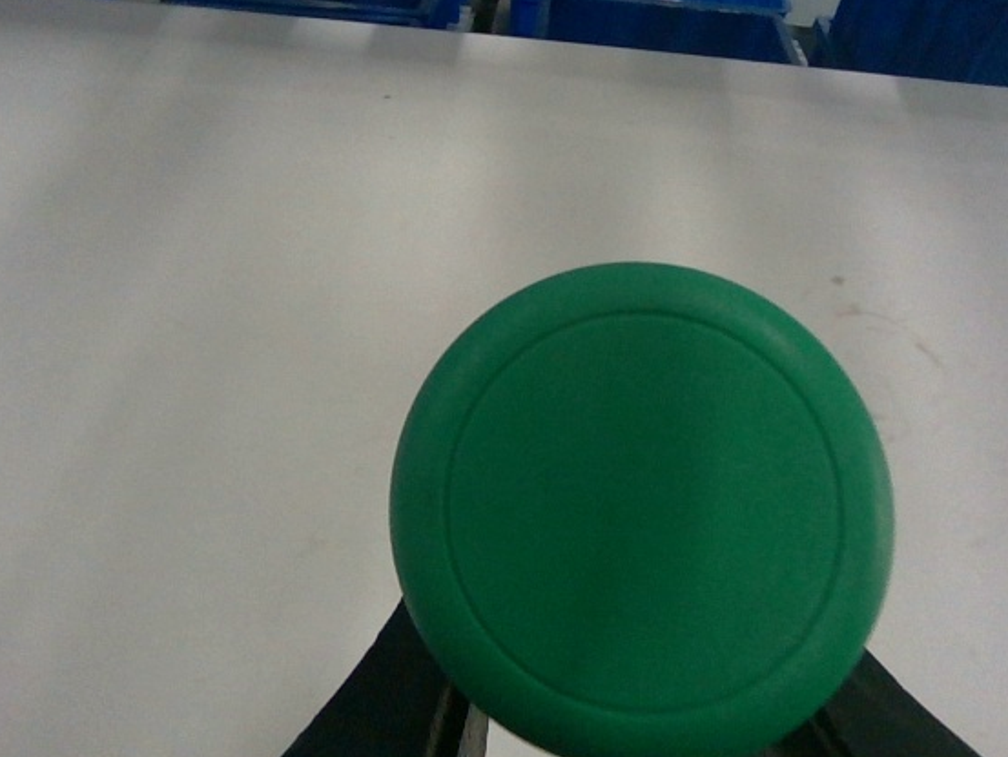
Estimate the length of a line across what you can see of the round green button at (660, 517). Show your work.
Real span: about 4.3 cm
Edges: (392, 517), (890, 517)
Span in the image = 890 - 392 = 498 px
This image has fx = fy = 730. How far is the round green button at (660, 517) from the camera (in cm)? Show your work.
Depth = focal length * real span / span in the image = 730 * 4.3 / 498 = 6.3 cm
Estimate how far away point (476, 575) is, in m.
0.061
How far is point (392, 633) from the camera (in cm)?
7.0
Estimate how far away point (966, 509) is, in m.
0.286
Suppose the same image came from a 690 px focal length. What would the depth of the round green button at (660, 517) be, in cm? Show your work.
Depth = focal length * real span / span in the image = 690 * 4.3 / 498 = 6.0 cm
